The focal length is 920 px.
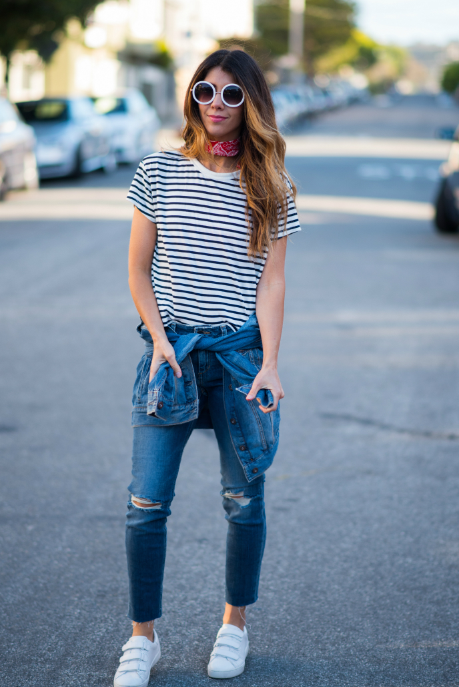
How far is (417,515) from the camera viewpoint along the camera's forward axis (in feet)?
13.8

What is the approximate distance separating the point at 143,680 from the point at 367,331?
5.05 m

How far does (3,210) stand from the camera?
14363 millimetres

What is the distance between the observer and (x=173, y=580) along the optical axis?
3561mm

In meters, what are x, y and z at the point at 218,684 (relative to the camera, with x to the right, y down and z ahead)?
(-0.03, 1.07, 2.87)

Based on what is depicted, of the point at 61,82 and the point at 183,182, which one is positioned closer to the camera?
the point at 183,182

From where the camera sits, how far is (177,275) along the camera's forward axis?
279 cm

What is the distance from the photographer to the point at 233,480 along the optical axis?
2.83m

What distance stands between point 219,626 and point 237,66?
1.88 meters

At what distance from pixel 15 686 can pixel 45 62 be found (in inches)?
940

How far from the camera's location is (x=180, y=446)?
2792 millimetres

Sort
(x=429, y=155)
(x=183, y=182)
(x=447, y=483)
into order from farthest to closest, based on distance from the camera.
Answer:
(x=429, y=155) → (x=447, y=483) → (x=183, y=182)

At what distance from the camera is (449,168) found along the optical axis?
12345mm

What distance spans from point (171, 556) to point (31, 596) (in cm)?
63

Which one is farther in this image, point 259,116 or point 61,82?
point 61,82

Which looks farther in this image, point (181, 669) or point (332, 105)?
point (332, 105)

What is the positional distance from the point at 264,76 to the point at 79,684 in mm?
1957

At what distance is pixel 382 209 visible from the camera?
50.2 feet

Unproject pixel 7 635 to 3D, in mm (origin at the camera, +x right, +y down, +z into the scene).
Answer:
(-757, 994, 3106)

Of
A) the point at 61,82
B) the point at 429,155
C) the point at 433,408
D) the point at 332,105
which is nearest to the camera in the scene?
the point at 433,408

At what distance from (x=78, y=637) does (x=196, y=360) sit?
108 cm

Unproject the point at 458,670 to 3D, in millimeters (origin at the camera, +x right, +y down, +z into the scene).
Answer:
(747, 1066, 2984)

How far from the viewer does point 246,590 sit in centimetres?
298
